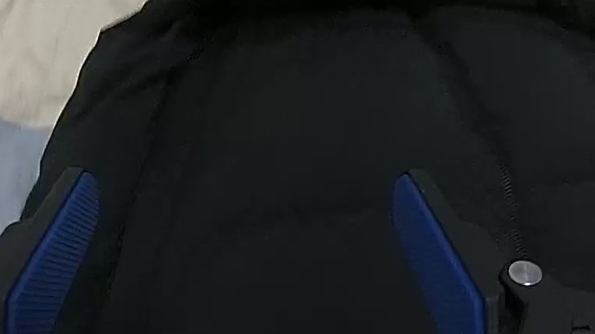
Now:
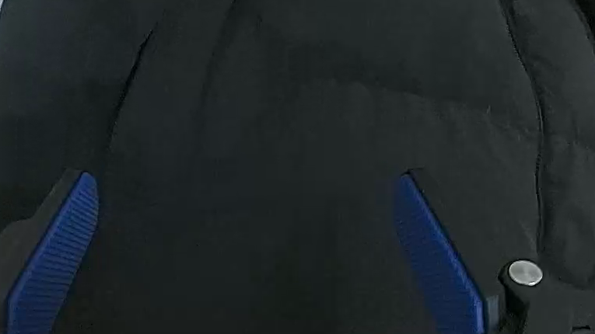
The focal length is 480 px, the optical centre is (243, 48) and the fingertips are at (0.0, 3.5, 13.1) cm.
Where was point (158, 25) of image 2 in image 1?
[125, 219]
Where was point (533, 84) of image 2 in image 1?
[493, 148]
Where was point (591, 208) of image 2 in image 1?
out of view
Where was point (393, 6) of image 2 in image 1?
[323, 139]
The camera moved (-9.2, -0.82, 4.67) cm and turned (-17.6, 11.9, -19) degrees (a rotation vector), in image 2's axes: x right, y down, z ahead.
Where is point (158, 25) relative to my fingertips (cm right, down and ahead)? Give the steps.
In image 1: (125, 219)
Lens distortion: large, but it has little effect on this depth
Corrected for the turn = (125, 219) rotated by (17.6, -11.9, 19) degrees = (-6, 9)
Disparity in x = -6 − 158 = -164 px
Pixels from centre = -6 − 243 = -249 px
Depth = (focal length × move right − pixels from centre × move ahead) ÷ disparity = (480 × (-9.2) − (-249) × 4.67) ÷ (-164) = (-4416 − (-1162.83)) ÷ (-164) = -3253.17 ÷ (-164) = 19.8 cm
Right of the camera = (x − centre x) × depth ÷ focal length = (158 − 243) × 19.8 ÷ 480 = -3.5 cm
Down from the camera = (y − centre y) × depth ÷ focal length = (25 − 48) × 19.8 ÷ 480 = -0.9 cm
Offset = (right, down, depth) − fingertips = (-3.5, -0.9, 19.8) − (0.0, 3.5, 13.1) = (-3.5, -4.4, 6.7) cm
Is that point where the fingertips would close? no
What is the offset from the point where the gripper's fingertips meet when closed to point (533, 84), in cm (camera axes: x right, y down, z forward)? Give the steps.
In image 1: (493, 148)
Lens distortion: too large to triangulate
Estimated depth ≈ 24.8 cm
Right of the camera ≈ 17.3 cm
Down from the camera ≈ 2.2 cm
Offset = (right, down, depth) − fingertips = (17.3, 2.2, 24.8) − (0.0, 3.5, 13.1) = (17.3, -1.3, 11.7) cm
Is that point where the fingertips would close? no
